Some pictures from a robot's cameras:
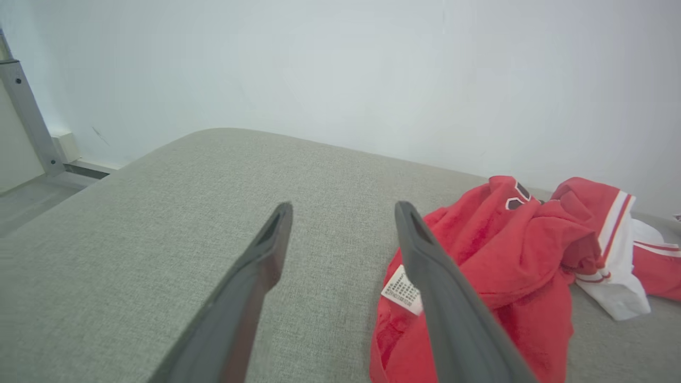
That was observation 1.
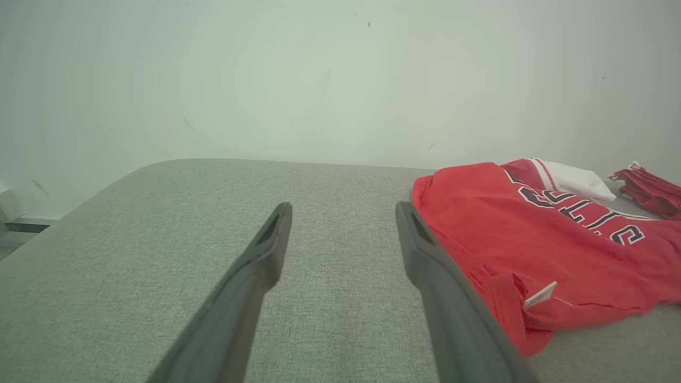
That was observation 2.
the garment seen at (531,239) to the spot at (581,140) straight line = 62.7cm
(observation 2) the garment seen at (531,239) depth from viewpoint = 25.6cm
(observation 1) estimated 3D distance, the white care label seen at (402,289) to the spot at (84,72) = 92.1cm
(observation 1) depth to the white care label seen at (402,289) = 18.9cm
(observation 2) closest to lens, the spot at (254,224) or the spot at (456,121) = the spot at (254,224)
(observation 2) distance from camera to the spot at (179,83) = 56.1cm
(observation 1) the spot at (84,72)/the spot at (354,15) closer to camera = the spot at (354,15)
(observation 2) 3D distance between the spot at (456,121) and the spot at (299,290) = 57.4cm
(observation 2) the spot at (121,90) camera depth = 56.0cm
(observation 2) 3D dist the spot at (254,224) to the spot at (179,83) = 46.8cm
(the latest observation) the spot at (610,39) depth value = 54.7cm
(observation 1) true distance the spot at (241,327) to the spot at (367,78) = 59.1cm
